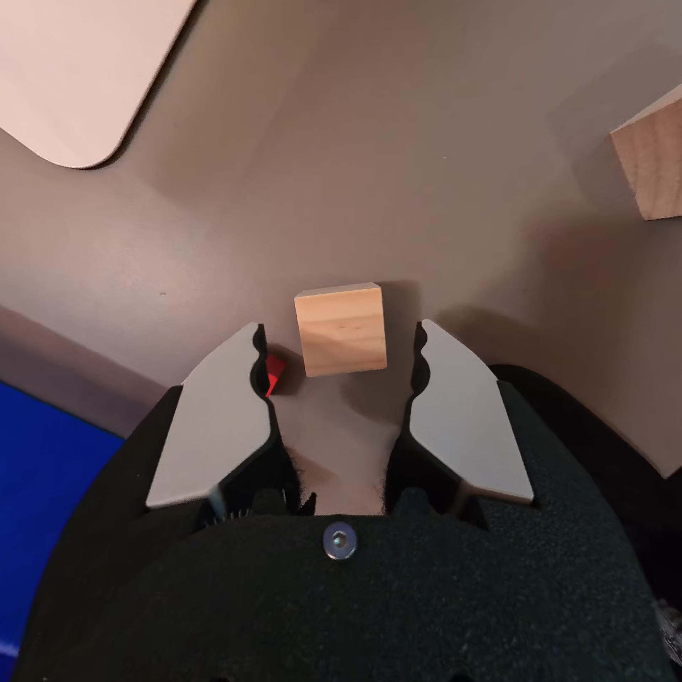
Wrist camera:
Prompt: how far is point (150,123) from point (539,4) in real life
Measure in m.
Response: 0.193

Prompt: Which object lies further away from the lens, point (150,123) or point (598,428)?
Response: point (598,428)

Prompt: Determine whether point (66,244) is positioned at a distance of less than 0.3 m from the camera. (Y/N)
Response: Y

